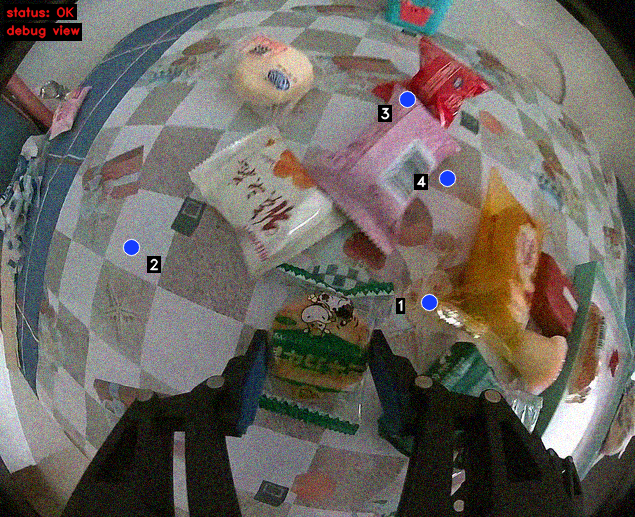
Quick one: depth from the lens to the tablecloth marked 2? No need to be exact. ~0.14 metres.
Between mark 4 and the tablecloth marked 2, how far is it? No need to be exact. ~0.23 metres.
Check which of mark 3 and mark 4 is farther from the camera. Mark 4.
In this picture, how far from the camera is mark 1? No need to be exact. ~0.14 metres.
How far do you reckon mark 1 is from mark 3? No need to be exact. ~0.13 metres.
